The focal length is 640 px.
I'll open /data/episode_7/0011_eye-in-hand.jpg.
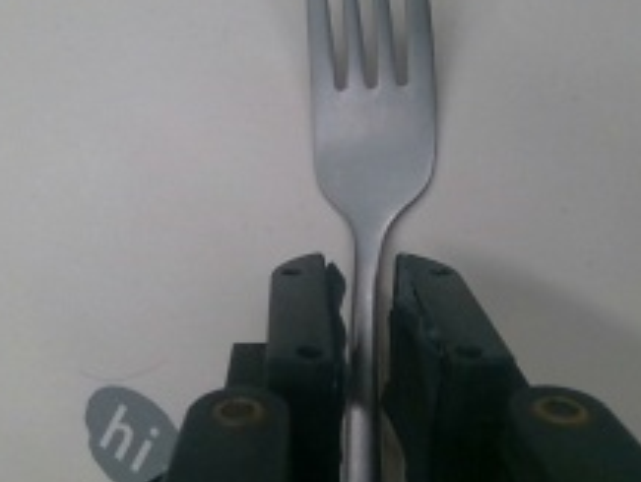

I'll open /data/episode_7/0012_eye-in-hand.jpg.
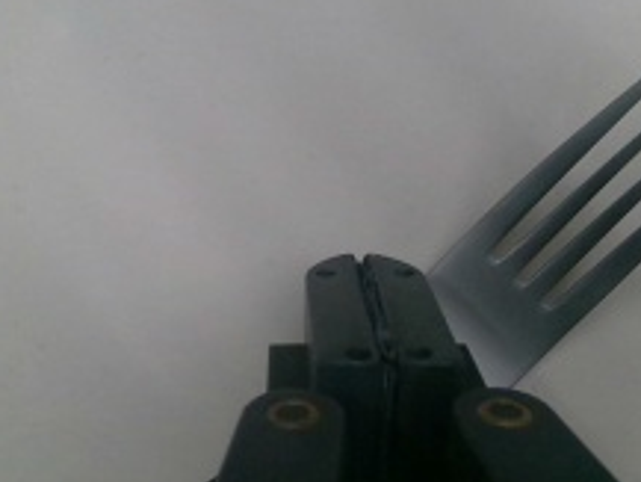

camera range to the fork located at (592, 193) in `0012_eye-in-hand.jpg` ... 12 centimeters
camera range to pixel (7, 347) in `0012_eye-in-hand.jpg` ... 11 centimeters
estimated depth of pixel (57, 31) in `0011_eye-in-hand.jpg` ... 15 centimeters
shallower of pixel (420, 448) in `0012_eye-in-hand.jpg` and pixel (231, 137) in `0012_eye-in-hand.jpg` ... pixel (420, 448) in `0012_eye-in-hand.jpg`
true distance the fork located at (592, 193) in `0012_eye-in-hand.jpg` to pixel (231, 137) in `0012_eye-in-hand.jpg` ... 7 centimeters
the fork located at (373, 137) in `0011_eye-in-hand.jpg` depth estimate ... 13 centimeters
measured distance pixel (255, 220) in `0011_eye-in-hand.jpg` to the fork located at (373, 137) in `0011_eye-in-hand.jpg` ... 3 centimeters
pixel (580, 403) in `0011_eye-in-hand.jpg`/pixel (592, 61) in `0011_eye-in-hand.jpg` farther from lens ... pixel (592, 61) in `0011_eye-in-hand.jpg`
